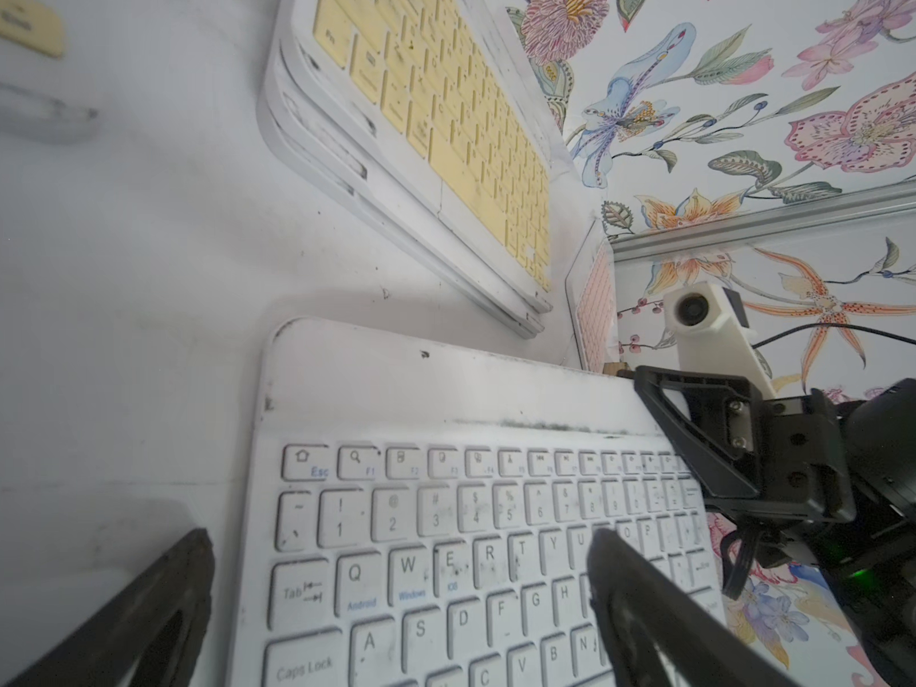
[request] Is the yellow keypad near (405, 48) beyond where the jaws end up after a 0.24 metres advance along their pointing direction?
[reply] no
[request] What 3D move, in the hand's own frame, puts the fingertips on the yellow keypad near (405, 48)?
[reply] right by 0.001 metres; up by 0.115 metres; forward by 0.132 metres
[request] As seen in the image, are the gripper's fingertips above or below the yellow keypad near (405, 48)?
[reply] below
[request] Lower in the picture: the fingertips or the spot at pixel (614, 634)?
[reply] the spot at pixel (614, 634)
